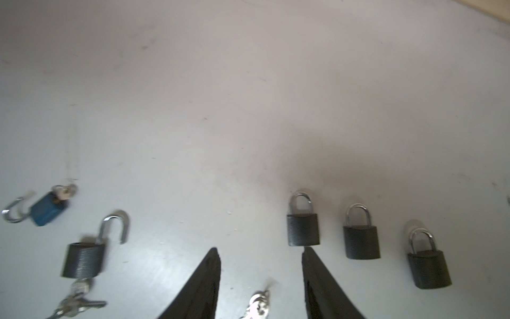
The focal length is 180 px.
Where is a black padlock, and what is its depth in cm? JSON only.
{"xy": [360, 236], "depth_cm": 18.0}
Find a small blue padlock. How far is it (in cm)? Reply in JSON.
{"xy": [54, 205], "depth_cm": 19.5}
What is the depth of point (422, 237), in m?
0.188
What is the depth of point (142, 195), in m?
0.200
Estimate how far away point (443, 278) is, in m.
0.170
